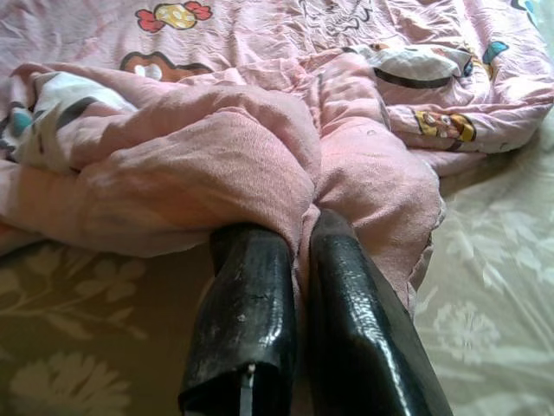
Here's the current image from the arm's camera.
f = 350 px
**Question:** Please tell me whether the surface at (495, 378) or the surface at (310, 229) is farther from the camera. Answer in a sentence.
**Answer:** The surface at (495, 378) is the farther one.

**Question:** From where this photo was taken, how far away is the surface at (407, 82)? A rough figure will do. Tell me briefly.
**Answer:** Maybe 440 mm.

**Question:** Can you tell how far the surface at (230, 113) is from the camera? A rough figure will do. Answer in a sentence.
**Answer:** I'd estimate 94 mm.

**Question:** How much distance separates the camera from the surface at (441, 324)? A rough figure will do. Tell me briefly.
**Answer:** Around 328 mm.

**Question:** Work out how far the surface at (407, 82) is from the surface at (413, 191). A rough figure will do. Tell me briefly.
**Answer:** About 375 mm.

**Question:** Tell me how far into the scene the surface at (413, 191) sits, measured from the camera. A rough figure will do. Tell me briefly.
**Answer:** Approximately 119 mm.

**Question:** What is the Euclidean distance between the surface at (310, 229) and the surface at (230, 113)? A rough figure will do. Tell me briefly.
**Answer:** Best guess: 39 mm.

